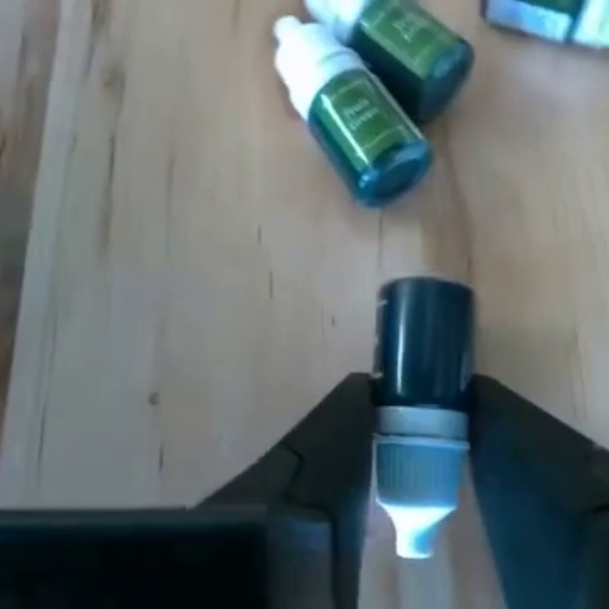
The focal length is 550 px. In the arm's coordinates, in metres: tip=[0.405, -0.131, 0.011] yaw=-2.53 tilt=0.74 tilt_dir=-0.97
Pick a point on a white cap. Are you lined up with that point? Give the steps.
White cap: at (420, 472)
Going straight down, the gripper lands at: (429, 404)
Offset right in the picture ~ -0.003 m
Offset up in the picture ~ -0.014 m
Picture right, in the arm's axes = (cos(yaw), sin(yaw)) = (cos(-2.53), sin(-2.53)) = (-0.819, -0.574)
Picture up, in the arm's axes = (-sin(yaw), cos(yaw)) = (0.574, -0.819)
Move = offset right * picture right + offset up * picture up = -0.003 * (-0.819, -0.574) + (-0.014) * (0.574, -0.819) = (-0.006, 0.013) m
Target = tip + move = (0.405, -0.131) + (-0.006, 0.013) = (0.399, -0.118) m
Length of the move = sqrt((-0.006)**2 + 0.013**2) = 0.014 m
Lined up (within 0.02 m)? 0.014 < 0.02, so yes
